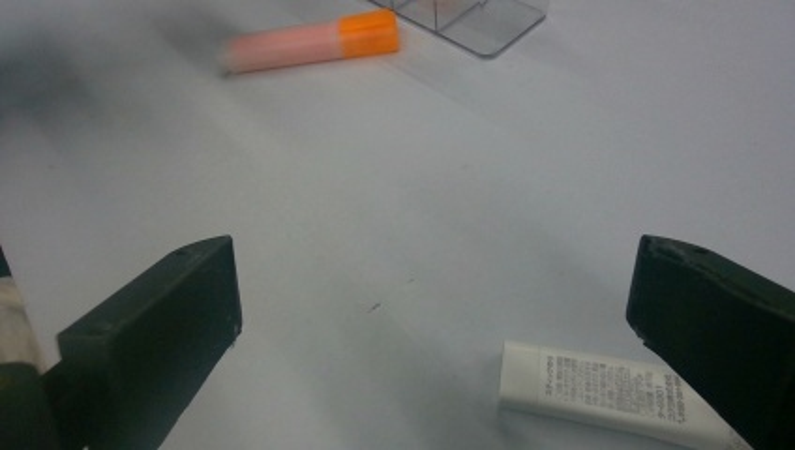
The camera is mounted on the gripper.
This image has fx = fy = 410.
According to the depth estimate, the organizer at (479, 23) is 259 millimetres from the camera.
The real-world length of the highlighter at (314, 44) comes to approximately 113 millimetres.
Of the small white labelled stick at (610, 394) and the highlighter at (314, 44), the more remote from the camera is the highlighter.
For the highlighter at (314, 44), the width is 22 millimetres.
